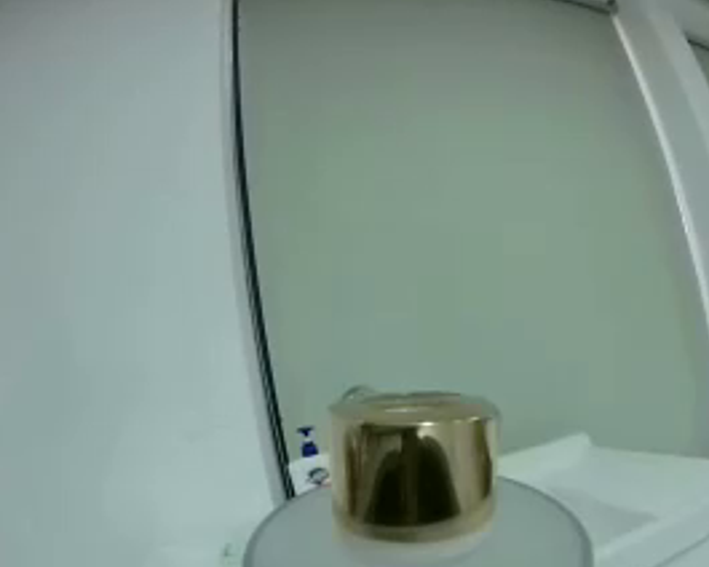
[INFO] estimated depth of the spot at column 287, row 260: 1051 mm
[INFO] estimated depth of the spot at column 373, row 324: 1018 mm
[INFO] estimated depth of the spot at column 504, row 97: 1312 mm
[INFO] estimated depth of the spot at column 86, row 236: 868 mm
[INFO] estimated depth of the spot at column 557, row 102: 1344 mm
